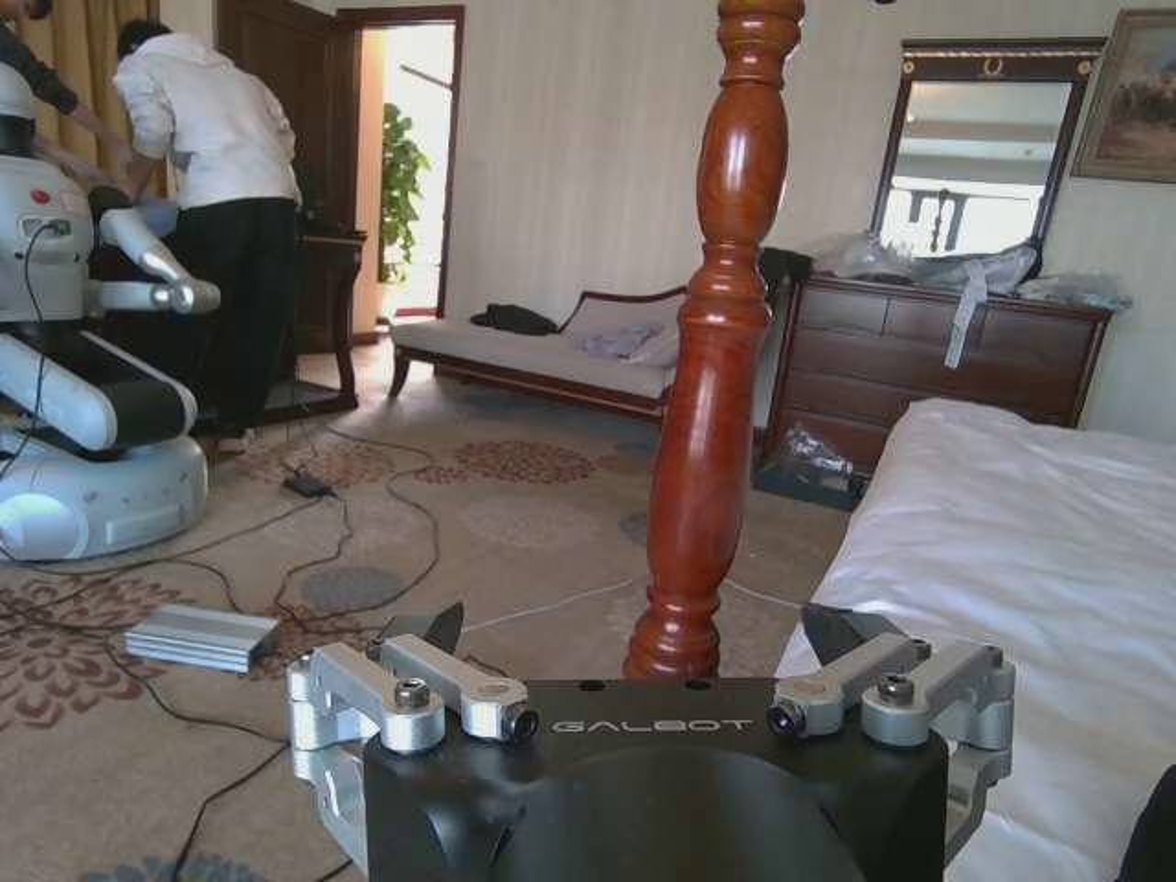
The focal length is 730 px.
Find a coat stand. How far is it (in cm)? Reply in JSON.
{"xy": [715, 370], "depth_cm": 68.1}
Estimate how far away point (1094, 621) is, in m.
0.59
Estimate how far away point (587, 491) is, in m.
2.70
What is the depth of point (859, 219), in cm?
334.1
